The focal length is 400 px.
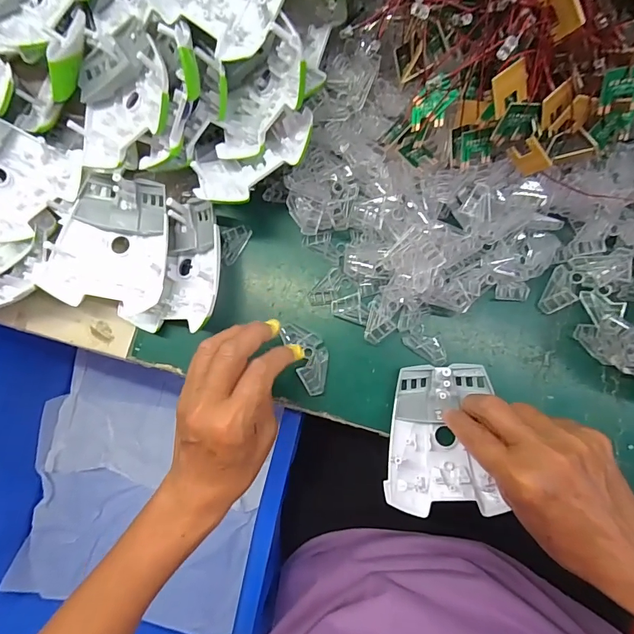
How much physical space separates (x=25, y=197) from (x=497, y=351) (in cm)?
42.2

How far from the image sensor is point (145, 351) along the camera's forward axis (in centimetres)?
35.2

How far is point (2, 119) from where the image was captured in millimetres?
337

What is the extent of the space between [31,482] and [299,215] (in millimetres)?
728

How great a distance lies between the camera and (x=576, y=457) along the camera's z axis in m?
0.231

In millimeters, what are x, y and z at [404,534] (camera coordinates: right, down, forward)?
(89, 221, 406)

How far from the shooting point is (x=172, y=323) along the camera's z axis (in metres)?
0.352

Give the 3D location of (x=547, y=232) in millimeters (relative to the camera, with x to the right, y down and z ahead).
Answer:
(188, -69, 326)

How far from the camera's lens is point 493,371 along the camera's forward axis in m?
0.328

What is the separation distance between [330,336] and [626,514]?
0.223 meters

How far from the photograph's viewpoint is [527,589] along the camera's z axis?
353 millimetres

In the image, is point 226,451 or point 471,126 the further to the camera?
point 471,126

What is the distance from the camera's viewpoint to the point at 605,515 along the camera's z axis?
22.7cm

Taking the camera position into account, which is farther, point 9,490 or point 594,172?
point 9,490

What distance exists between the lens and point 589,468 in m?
0.232

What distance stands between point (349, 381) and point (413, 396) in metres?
0.054

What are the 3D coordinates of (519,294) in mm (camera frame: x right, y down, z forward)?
(167, -18, 328)

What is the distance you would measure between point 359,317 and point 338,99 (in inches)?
6.92

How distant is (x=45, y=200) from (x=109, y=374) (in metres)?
0.472

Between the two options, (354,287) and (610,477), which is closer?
(610,477)

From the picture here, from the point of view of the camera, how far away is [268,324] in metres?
0.295

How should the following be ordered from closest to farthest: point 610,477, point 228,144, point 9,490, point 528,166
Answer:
point 610,477 → point 528,166 → point 228,144 → point 9,490

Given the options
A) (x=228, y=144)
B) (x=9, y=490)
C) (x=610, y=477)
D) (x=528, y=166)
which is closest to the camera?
(x=610, y=477)
